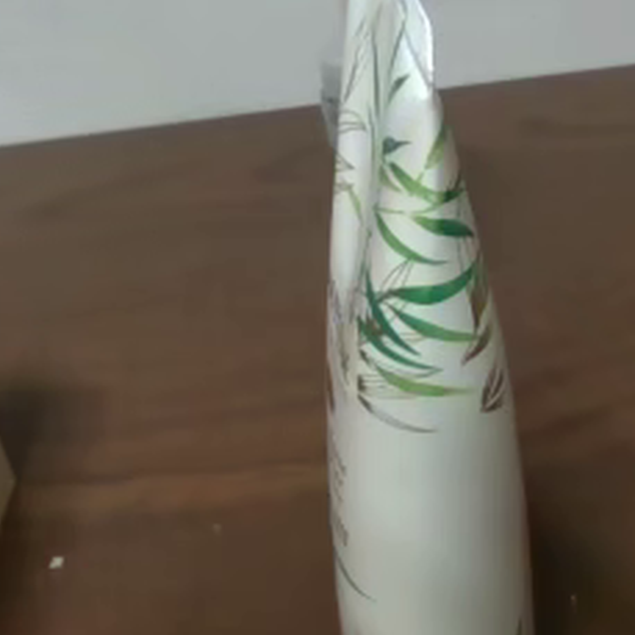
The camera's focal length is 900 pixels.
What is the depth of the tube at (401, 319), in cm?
18.0
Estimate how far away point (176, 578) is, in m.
0.295
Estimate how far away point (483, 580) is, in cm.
19.4
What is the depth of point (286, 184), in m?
0.520
